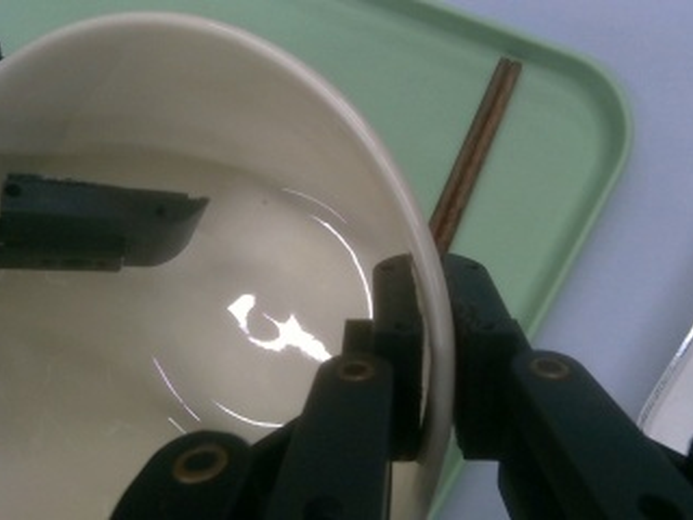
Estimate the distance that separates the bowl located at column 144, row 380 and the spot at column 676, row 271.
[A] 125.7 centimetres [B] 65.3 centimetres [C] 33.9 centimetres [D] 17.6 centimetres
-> D
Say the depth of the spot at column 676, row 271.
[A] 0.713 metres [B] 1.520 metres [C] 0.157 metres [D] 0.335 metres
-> C
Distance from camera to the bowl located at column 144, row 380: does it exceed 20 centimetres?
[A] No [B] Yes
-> A
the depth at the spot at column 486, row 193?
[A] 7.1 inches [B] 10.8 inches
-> A
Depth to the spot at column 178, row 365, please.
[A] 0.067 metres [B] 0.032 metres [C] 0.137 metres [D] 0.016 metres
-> C
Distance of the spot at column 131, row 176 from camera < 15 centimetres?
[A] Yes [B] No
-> A
